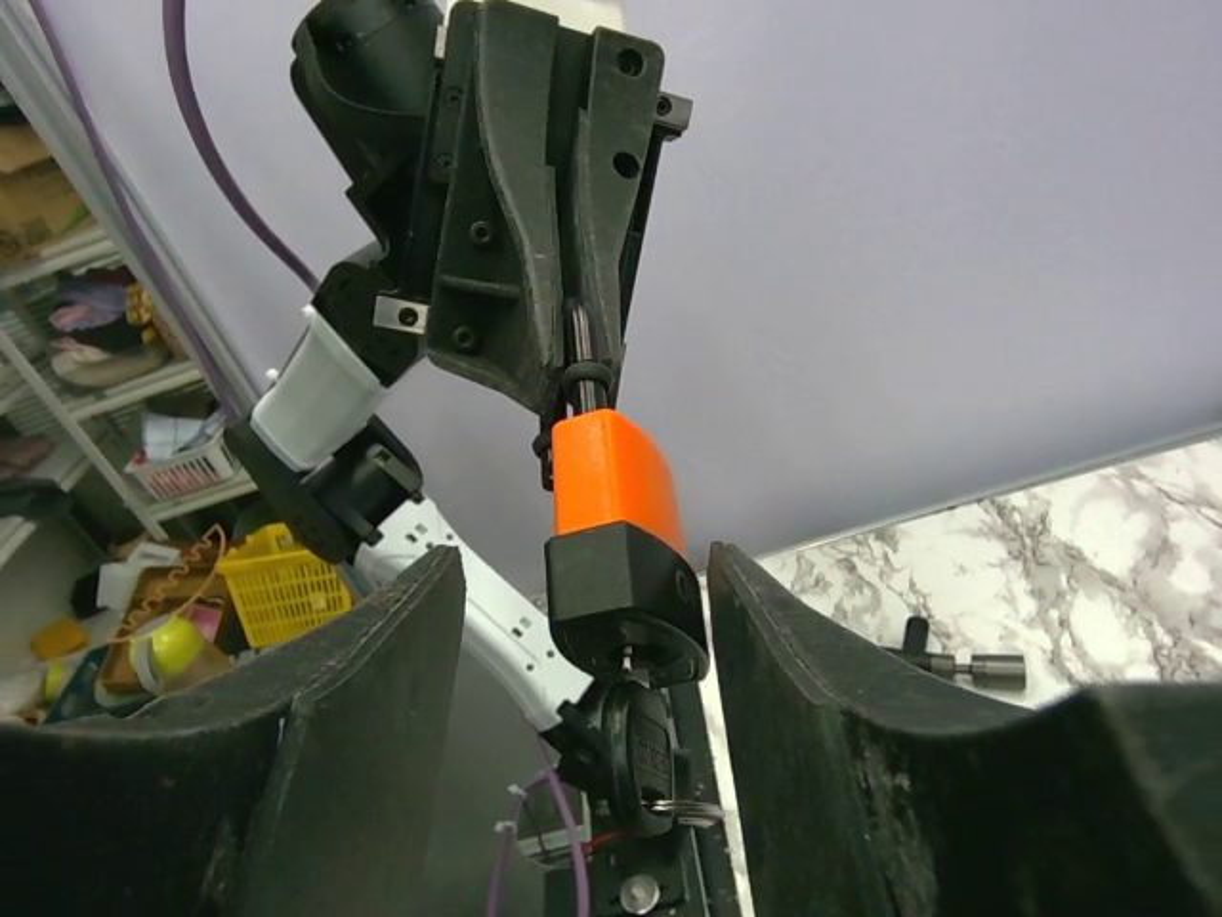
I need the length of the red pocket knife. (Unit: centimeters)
This photo doesn't show any red pocket knife.
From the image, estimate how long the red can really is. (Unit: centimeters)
I don't see any red can in this image.
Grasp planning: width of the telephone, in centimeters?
This photo doesn't show any telephone.
